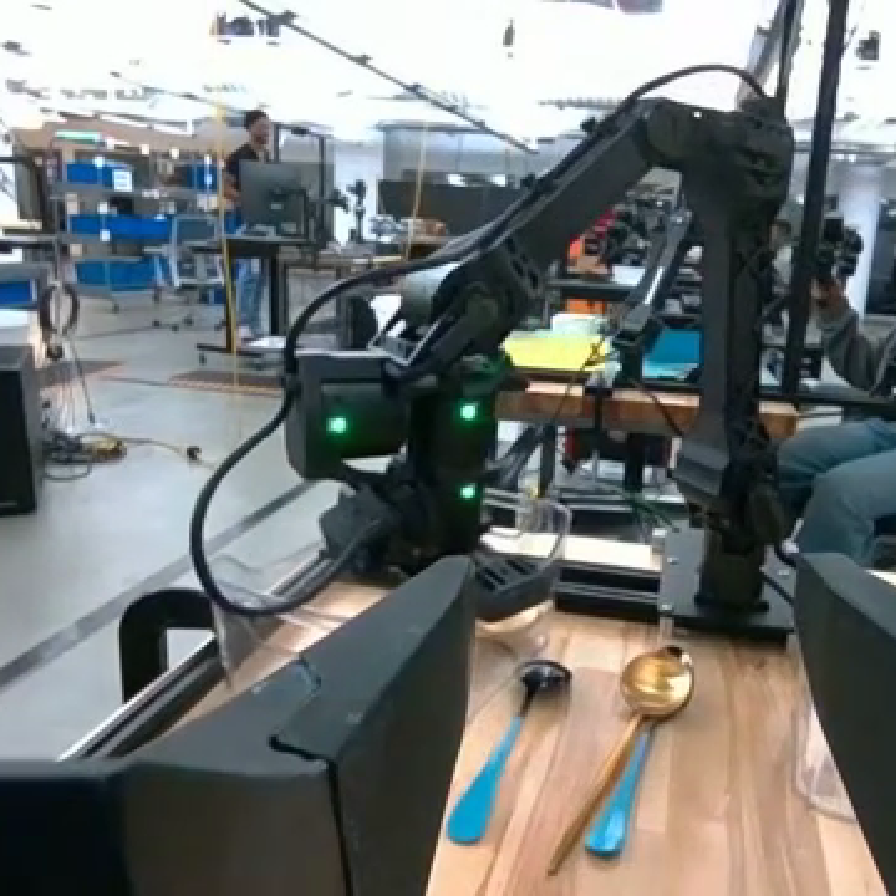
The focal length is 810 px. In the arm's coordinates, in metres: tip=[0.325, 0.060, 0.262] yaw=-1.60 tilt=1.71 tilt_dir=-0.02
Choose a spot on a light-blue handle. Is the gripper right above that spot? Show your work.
Light-blue handle: at (606, 837)
Where the gripper would land: below the image
Gap right in the image ≈ 0.024 m
Gap up in the image ≈ 0.287 m
Image right, in the arm's axes = (cos(yaw), sin(yaw)) = (cos(-1.60), sin(-1.60)) = (-0.029, -1.000)
Image up, in the arm's axes = (-sin(yaw), cos(yaw)) = (1.000, -0.029)
Move = gap right × image right + gap up × image up = 0.024 × (-0.029, -1.000) + 0.287 × (1.000, -0.029) = (0.286, -0.032) m
New position = tip + move = (0.325, 0.060) + (0.286, -0.032) = (0.611, 0.028) m
Distance to move = √(0.286² + (-0.032)²) = 0.288 m
Lined up (within 0.02 m)? 0.288 ≥ 0.02, so no
